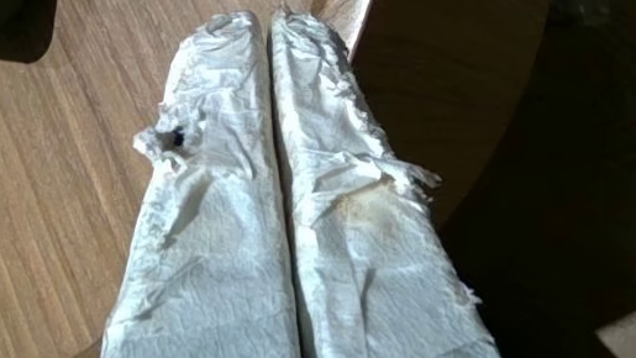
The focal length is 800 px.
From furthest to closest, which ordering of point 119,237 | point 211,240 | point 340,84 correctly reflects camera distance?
point 119,237 → point 340,84 → point 211,240

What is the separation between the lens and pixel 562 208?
74.8cm

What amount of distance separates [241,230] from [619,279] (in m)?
0.706

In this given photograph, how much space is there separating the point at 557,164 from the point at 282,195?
2.253ft

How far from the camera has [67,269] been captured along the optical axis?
0.214 meters

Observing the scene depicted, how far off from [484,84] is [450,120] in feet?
0.064

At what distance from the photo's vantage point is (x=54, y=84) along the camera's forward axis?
0.215 m

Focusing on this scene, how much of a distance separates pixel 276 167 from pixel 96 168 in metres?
0.129

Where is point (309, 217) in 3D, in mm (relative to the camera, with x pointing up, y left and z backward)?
(-4, 1, -86)

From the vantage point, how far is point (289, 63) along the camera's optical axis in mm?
104

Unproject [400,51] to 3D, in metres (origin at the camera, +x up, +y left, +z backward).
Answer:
(0.029, -0.018, -0.185)

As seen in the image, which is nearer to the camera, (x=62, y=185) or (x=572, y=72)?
(x=62, y=185)

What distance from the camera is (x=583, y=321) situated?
2.472 ft

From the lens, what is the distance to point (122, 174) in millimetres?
205

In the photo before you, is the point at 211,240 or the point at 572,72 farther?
the point at 572,72

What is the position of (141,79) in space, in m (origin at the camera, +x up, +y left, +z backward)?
(0.025, 0.046, -0.200)

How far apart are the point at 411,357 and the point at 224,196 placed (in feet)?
0.082

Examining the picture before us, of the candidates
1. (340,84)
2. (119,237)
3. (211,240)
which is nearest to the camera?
(211,240)

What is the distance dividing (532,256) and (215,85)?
2.302 feet

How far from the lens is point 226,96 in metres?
0.097

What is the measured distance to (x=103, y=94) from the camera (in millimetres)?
207

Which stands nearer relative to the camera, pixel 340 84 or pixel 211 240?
pixel 211 240

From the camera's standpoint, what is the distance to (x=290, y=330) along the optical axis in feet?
0.251
